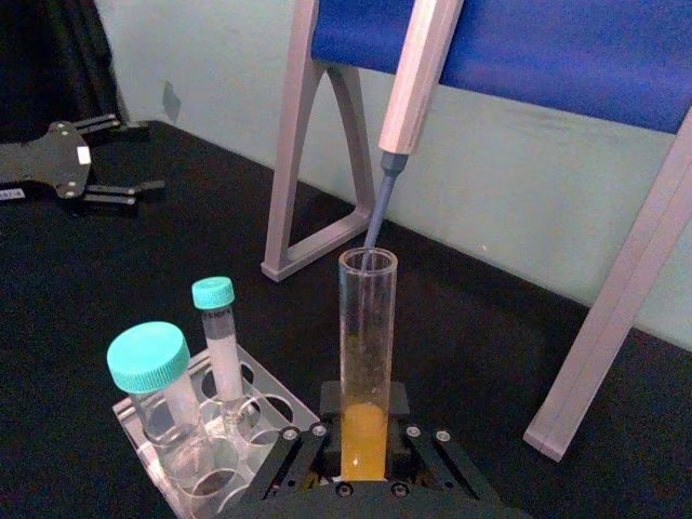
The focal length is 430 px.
can see the test tube	Y
closer to viewer pixel (595, 39) vs pixel (290, 109)	pixel (595, 39)
lens-to-pixel (567, 265) distance	41 centimeters
